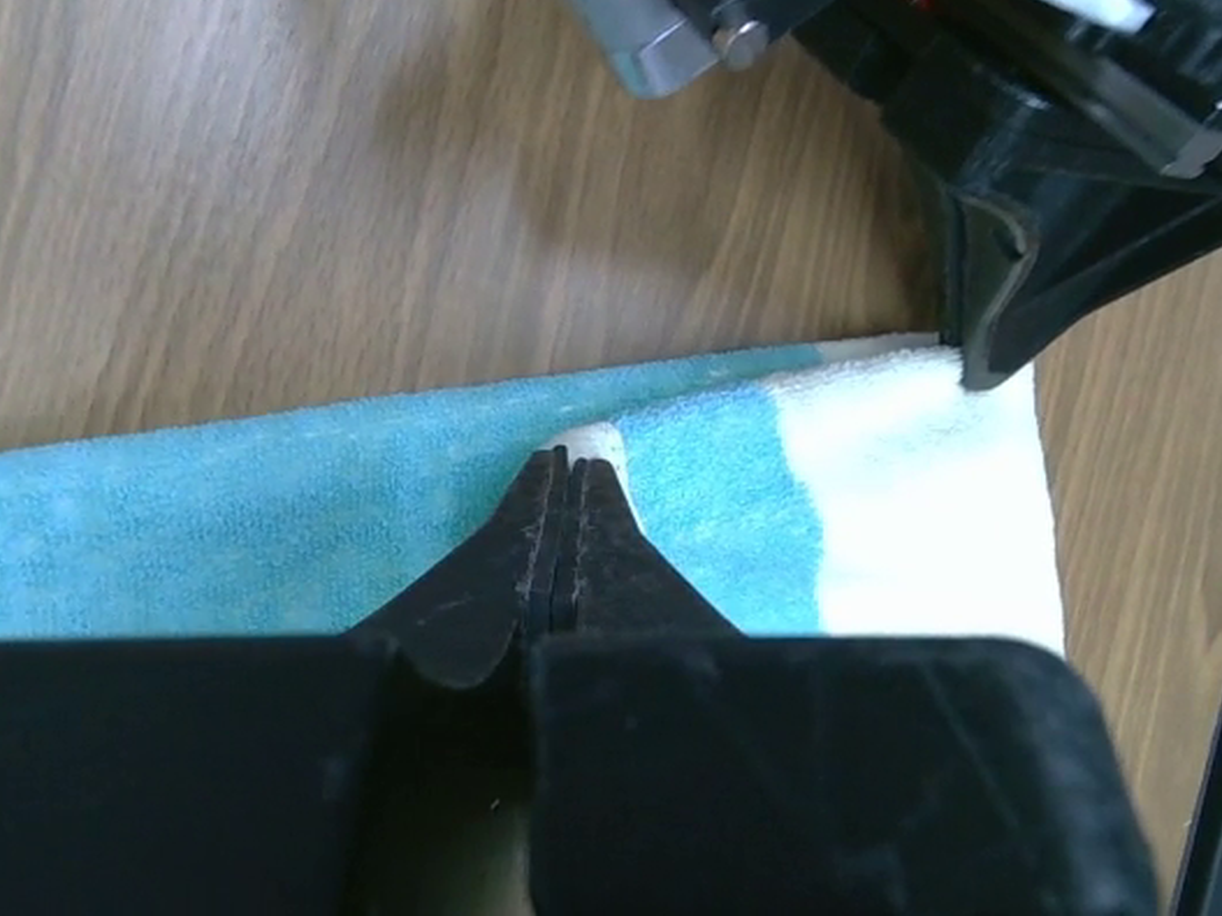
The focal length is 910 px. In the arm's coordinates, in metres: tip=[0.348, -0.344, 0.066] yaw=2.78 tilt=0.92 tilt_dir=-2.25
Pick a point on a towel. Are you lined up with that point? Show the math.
Towel: at (828, 488)
Spot straight below the gripper: (503, 446)
Error right in the image: about 0.073 m
Error up in the image: about -0.013 m
Image right, in the arm's axes = (cos(yaw), sin(yaw)) = (cos(2.78), sin(2.78)) = (-0.935, 0.354)
Image up, in the arm's axes = (-sin(yaw), cos(yaw)) = (-0.354, -0.935)
Move = error right * image right + error up * image up = 0.073 * (-0.935, 0.354) + (-0.013) * (-0.354, -0.935) = (-0.064, 0.038) m
Target = tip + move = (0.348, -0.344) + (-0.064, 0.038) = (0.284, -0.306) m
Distance to move = sqrt((-0.064)^2 + 0.038^2) = 0.074 m
Lined up (within 0.02 m)? 0.074 >= 0.02, so no
